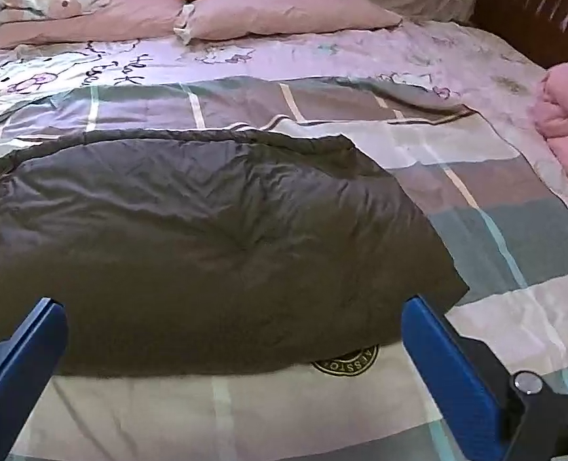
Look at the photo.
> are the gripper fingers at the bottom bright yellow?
No, they're blue.
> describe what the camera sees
A dark piece of fabric lies spread out on a bed with striped and pink bedding, with two blue gripper fingers at the lower edges.
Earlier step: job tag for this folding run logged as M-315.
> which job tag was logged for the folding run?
The job tag logged was M-315.
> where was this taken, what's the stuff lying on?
A bed with patterned bedding
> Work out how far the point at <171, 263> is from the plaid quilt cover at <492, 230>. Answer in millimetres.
467 mm
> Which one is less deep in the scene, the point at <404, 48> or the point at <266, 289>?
the point at <266, 289>
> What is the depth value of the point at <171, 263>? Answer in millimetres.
323 mm
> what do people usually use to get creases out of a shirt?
An iron or a steamer
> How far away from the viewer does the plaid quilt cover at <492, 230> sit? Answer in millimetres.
551 mm
